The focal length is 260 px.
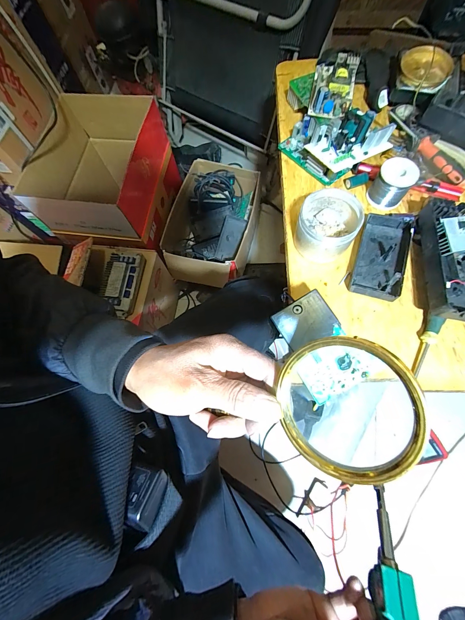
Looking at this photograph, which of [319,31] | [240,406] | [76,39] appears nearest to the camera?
[240,406]

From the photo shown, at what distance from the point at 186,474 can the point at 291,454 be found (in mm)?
488

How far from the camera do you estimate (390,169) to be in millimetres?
384

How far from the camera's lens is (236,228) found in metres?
0.910

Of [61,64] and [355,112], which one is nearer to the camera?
[355,112]

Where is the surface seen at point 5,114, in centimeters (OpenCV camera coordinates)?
(-54.4, -46.9, 62.7)

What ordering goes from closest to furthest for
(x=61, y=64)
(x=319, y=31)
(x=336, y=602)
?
(x=336, y=602) → (x=319, y=31) → (x=61, y=64)

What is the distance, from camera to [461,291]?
0.340 metres

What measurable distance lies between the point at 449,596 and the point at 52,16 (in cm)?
218.1

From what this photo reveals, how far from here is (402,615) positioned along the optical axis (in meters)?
0.205

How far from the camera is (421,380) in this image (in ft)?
1.098

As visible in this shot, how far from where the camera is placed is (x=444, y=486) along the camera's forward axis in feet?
2.518

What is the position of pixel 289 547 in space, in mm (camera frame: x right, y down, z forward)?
(103, 434, 474)

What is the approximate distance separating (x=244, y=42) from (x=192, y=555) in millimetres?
1172

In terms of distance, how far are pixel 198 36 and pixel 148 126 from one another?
29.0 cm

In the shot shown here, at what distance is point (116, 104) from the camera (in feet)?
2.415

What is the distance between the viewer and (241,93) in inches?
33.06

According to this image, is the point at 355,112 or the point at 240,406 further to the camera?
the point at 355,112

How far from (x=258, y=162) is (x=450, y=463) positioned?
128.8 cm

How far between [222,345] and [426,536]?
94.9 centimetres

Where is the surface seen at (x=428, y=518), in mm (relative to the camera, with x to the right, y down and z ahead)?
(550, 584, 728)

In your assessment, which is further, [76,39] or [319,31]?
[76,39]

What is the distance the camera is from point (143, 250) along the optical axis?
71.0cm
